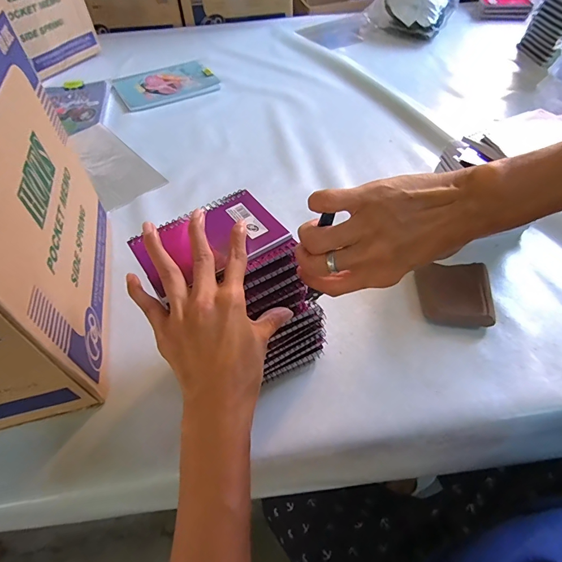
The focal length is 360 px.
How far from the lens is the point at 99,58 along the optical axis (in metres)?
1.00

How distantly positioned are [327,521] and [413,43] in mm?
1152

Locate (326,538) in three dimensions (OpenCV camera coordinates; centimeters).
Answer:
(5.6, 31.7, 44.6)

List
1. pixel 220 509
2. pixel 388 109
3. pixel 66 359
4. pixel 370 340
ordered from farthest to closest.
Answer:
pixel 388 109, pixel 370 340, pixel 66 359, pixel 220 509

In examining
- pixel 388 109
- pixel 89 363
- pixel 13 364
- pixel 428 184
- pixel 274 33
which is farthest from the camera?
pixel 274 33

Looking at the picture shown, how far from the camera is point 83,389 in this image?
354 mm

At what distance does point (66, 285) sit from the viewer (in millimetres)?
356

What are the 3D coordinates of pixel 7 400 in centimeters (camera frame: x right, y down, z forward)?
(-24.6, 10.7, 32.6)

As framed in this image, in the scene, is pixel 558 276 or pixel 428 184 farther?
pixel 558 276

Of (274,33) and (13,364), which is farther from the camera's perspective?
(274,33)

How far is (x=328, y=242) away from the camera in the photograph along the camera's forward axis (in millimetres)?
255

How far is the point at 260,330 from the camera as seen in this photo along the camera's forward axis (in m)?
0.31

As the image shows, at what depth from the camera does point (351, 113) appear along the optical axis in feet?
2.53

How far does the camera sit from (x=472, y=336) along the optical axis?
1.406 feet

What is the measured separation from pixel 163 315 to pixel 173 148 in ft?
1.69

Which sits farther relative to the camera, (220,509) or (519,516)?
(519,516)

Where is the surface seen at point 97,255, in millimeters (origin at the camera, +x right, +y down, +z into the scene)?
(-233, -32, 460)

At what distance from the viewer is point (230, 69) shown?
92.7 cm

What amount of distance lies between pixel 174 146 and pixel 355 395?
58.3 centimetres

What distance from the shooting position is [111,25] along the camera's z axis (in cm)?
111.3

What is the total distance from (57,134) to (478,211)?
44.6 centimetres

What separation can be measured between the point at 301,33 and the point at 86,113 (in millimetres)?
678

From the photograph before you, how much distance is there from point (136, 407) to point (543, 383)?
442 mm
